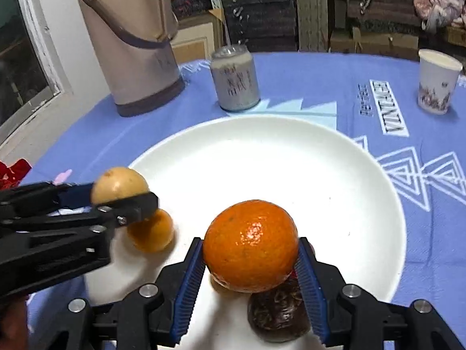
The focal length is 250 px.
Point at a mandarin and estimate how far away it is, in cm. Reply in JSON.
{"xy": [251, 240], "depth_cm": 10.0}
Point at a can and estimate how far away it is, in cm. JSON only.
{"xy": [231, 62], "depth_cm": 30.9}
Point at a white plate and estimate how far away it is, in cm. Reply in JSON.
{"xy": [340, 200], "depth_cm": 20.1}
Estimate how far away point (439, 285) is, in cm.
13.3
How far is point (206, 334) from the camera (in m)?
0.14
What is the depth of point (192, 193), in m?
0.24
